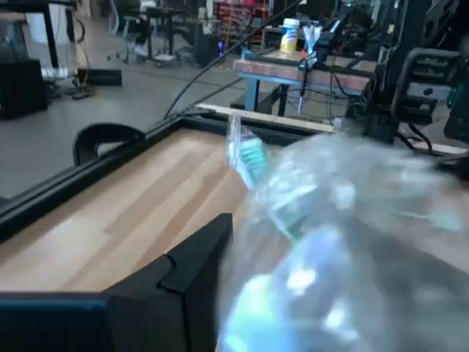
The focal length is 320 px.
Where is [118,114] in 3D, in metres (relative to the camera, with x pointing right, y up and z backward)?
(-1.206, 0.639, -3.415)

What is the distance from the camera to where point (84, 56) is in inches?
167.66

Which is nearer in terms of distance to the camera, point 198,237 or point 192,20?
point 198,237

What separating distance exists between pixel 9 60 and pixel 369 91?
3567mm

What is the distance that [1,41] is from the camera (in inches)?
132.66

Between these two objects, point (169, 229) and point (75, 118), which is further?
point (75, 118)

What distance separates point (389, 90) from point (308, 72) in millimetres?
1149

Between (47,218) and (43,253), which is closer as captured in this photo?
(43,253)

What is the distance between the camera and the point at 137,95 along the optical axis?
4.12 m

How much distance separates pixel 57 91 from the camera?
3.74m

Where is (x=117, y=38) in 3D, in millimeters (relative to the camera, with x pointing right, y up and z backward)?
(-1801, 2145, -5049)

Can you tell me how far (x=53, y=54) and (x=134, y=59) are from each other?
167.0 centimetres

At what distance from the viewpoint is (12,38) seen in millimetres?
3387

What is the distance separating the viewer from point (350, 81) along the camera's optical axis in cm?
145.9

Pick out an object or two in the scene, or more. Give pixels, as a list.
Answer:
- wrapper [354,243]

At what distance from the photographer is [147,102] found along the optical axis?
152.42 inches

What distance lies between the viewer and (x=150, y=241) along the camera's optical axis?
33.8 cm

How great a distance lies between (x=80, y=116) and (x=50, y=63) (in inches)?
40.51
